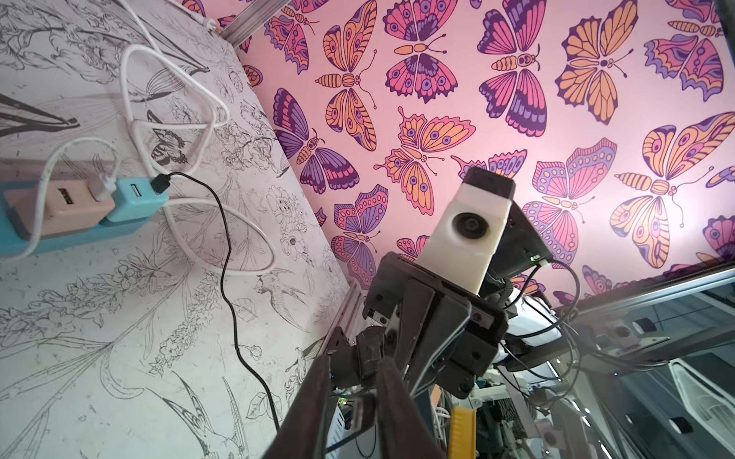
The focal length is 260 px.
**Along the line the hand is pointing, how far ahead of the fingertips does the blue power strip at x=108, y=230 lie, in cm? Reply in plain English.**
For the fingertips to be even with the blue power strip at x=108, y=230, the arm must advance 15.7 cm.

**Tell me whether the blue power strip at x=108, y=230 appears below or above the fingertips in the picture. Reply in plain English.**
In the picture, the blue power strip at x=108, y=230 is above the fingertips.

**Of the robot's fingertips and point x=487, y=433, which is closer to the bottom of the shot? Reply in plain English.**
Point x=487, y=433 is nearer the bottom of the shot than the robot's fingertips.

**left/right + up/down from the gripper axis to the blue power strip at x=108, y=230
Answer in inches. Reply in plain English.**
To line the gripper up with the blue power strip at x=108, y=230 in its own frame, it should move 9.3 in left and 1.1 in down.

